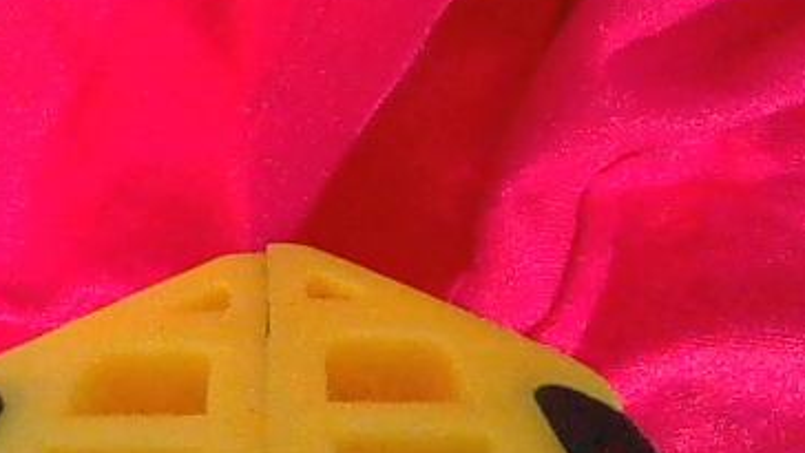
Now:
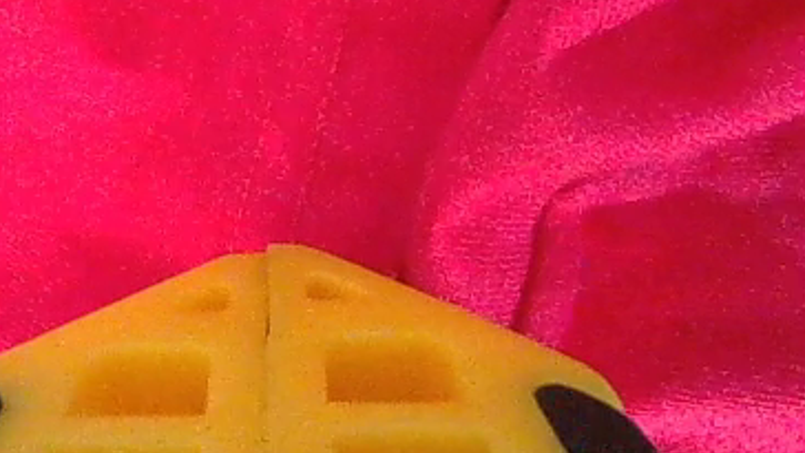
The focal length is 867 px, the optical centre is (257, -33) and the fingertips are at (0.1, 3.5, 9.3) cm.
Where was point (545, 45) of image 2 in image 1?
[595, 49]
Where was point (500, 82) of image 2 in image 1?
[560, 79]
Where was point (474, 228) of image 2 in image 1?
[532, 200]
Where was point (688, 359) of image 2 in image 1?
[705, 309]
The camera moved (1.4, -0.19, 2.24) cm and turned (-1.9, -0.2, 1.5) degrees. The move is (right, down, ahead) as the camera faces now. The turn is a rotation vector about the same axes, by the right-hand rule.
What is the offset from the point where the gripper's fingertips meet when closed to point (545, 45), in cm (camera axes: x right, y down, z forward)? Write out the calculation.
In image 1: (595, 49)
Lens distortion: small
Corrected for the turn = (595, 49) rotated by (1.9, 0.2, -1.5) degrees = (599, 11)
Shift in x = 599 - 545 = 54 px
Pixels from centre = 599 - 257 = 342 px
Depth = (focal length · move right - pixels from centre · move ahead) / shift = (867 · 1.4 - 342 · 2.24) / 54 = (1213.8 - 766.08) / 54 = 447.72 / 54 = 8.3 cm
Right of the camera = (x - centre x) · depth / focal length = (545 - 257) · 8.3 / 867 = 2.8 cm
Down from the camera = (y - centre y) · depth / focal length = (45 - (-33)) · 8.3 / 867 = 0.7 cm
Offset = (right, down, depth) - fingertips = (2.8, 0.7, 8.3) - (0.1, 3.5, 9.3) = (2.7, -2.8, -1.0) cm
Between the fingers? no
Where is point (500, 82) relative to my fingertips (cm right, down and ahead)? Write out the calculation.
In image 1: (560, 79)
Lens distortion: small
Corrected for the turn = (560, 79) rotated by (1.9, 0.2, -1.5) degrees = (565, 42)
Shift in x = 565 - 500 = 65 px
Pixels from centre = 565 - 257 = 308 px
Depth = (focal length · move right - pixels from centre · move ahead) / shift = (867 · 1.4 - 308 · 2.24) / 65 = (1213.8 - 689.92) / 65 = 523.88 / 65 = 8.1 cm
Right of the camera = (x - centre x) · depth / focal length = (500 - 257) · 8.1 / 867 = 2.3 cm
Down from the camera = (y - centre y) · depth / focal length = (82 - (-33)) · 8.1 / 867 = 1.1 cm
Offset = (right, down, depth) - fingertips = (2.3, 1.1, 8.1) - (0.1, 3.5, 9.3) = (2.2, -2.4, -1.2) cm
Between the fingers? no
